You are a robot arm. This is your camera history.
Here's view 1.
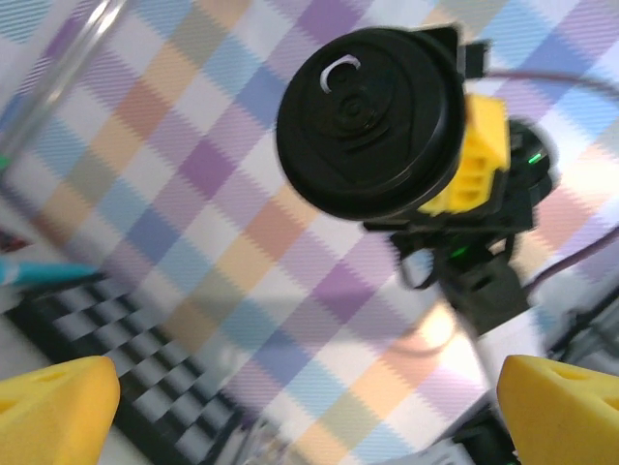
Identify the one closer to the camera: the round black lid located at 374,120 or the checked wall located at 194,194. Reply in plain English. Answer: The round black lid is closer to the camera.
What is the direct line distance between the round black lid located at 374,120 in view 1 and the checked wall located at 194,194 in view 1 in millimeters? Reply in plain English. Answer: It's about 632 millimetres.
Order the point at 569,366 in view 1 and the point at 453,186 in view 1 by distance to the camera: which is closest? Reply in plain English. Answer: The point at 569,366 in view 1, it seems.
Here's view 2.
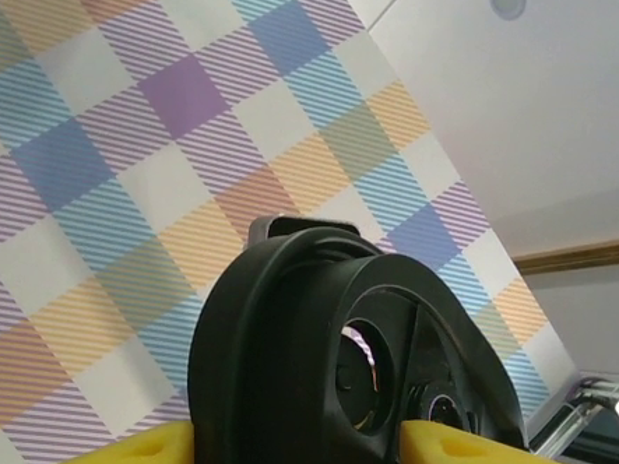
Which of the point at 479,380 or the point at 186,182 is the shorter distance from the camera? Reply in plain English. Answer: The point at 479,380.
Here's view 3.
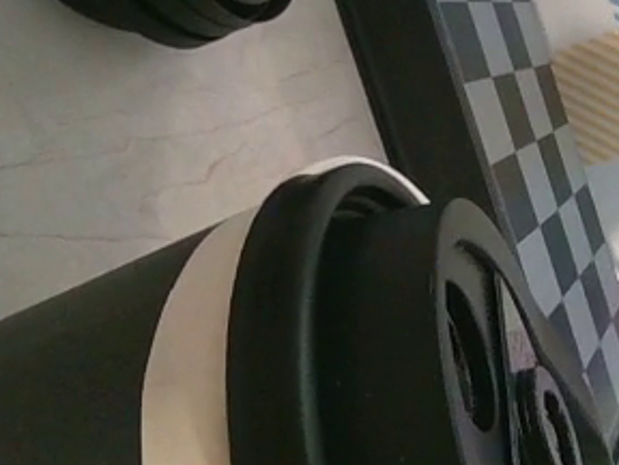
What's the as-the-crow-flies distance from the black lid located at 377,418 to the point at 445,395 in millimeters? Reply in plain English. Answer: I'd say 8 millimetres.
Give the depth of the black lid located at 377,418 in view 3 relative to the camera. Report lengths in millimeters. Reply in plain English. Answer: The depth is 90 millimetres.
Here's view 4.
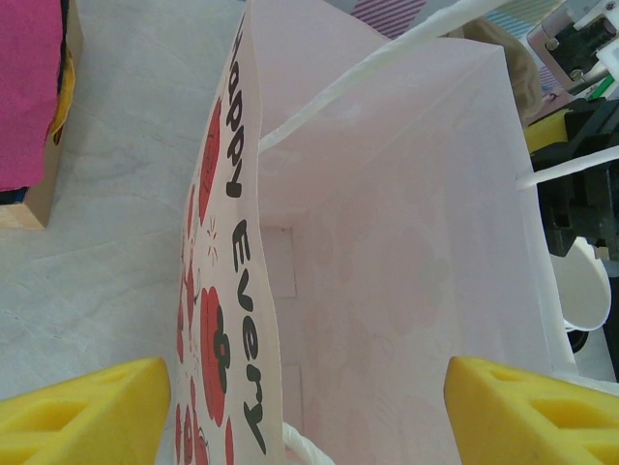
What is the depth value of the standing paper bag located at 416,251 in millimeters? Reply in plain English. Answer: I'd estimate 204 millimetres.
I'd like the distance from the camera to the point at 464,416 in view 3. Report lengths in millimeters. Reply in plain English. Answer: I'd estimate 91 millimetres.
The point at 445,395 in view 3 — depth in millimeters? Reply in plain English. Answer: The depth is 87 millimetres.
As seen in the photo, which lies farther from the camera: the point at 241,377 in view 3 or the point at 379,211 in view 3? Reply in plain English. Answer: The point at 379,211 in view 3, I'd say.
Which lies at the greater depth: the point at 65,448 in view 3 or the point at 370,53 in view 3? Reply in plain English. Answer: The point at 370,53 in view 3.
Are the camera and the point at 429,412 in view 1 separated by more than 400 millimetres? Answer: yes
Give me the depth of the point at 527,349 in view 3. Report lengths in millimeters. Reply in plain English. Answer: 126 millimetres or so.
